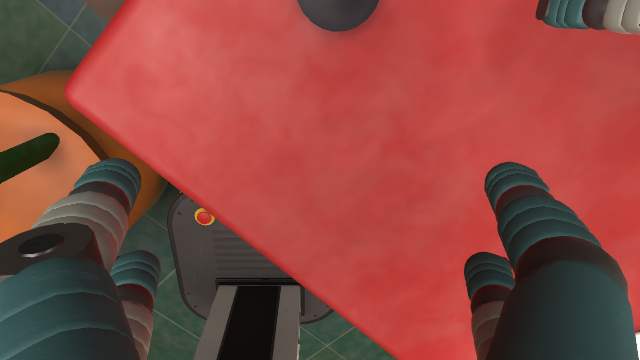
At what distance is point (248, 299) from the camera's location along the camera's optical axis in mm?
854

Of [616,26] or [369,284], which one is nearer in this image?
[616,26]

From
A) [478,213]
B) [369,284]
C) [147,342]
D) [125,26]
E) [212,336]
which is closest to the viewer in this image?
[147,342]

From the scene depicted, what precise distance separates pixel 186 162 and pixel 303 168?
0.079m

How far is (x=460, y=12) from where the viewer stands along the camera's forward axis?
7.80 inches

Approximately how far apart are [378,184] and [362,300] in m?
0.106

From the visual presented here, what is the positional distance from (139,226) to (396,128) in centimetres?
111.5

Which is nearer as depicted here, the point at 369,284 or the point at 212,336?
the point at 369,284

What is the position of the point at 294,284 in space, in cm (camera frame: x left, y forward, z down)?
(6.6, 90.2, 27.1)

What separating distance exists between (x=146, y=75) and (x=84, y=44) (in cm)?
89.6

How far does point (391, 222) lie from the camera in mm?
256

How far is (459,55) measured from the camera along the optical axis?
208 millimetres

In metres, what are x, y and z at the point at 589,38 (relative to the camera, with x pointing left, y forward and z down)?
(-0.159, 0.205, -0.083)

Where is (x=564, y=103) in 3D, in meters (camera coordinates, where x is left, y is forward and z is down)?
(-0.155, 0.221, -0.049)

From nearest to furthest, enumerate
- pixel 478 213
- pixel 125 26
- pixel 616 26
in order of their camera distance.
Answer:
pixel 616 26 < pixel 125 26 < pixel 478 213

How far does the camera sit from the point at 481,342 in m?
0.101

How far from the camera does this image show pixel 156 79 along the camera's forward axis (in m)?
0.211

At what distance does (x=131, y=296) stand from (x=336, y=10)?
0.546 ft

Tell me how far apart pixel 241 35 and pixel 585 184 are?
25.2 centimetres

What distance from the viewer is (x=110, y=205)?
8.9cm

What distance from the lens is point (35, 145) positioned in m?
0.582

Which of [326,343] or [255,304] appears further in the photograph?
[326,343]

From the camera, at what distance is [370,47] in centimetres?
20.5
